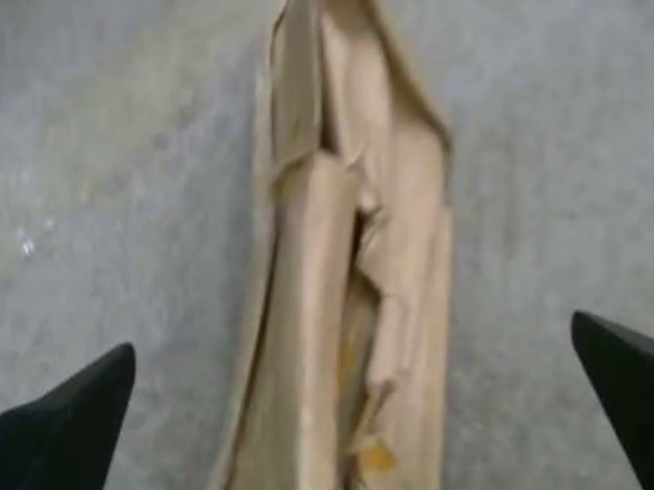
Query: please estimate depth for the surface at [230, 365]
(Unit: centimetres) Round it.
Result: Around 18 cm
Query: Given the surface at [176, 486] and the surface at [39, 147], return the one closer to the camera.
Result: The surface at [176, 486]
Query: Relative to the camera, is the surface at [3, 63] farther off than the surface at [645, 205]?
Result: Yes
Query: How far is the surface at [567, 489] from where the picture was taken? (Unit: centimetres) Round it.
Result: Around 16 cm
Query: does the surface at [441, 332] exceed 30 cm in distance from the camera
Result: No
